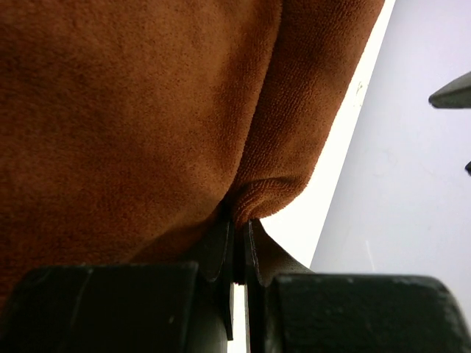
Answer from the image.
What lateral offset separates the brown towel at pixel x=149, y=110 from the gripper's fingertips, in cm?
Left 2.5cm.
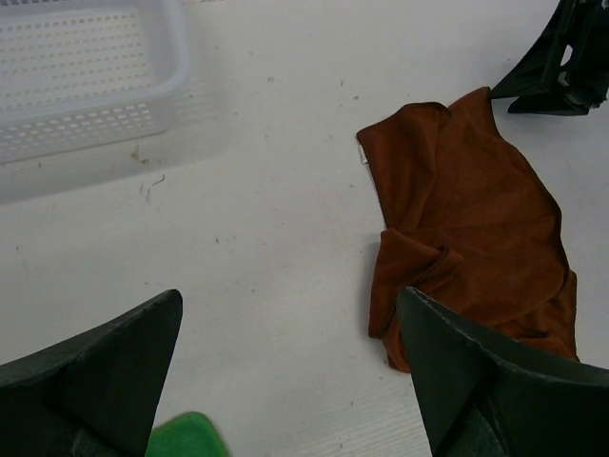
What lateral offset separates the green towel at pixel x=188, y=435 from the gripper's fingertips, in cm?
Left 9.4cm.
